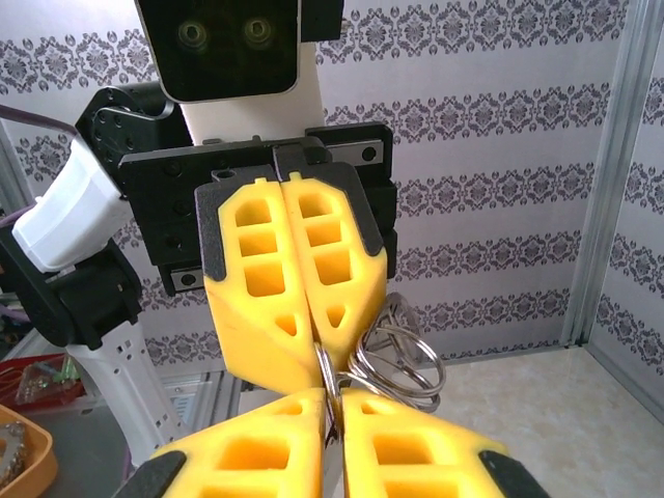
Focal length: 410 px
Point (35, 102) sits 24 in from the camera.
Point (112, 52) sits 23 in from the camera.
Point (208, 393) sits 32 in from the camera.
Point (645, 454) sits 24 in from the camera.
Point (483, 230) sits 31 in from the camera.
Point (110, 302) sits 16 in from the camera.
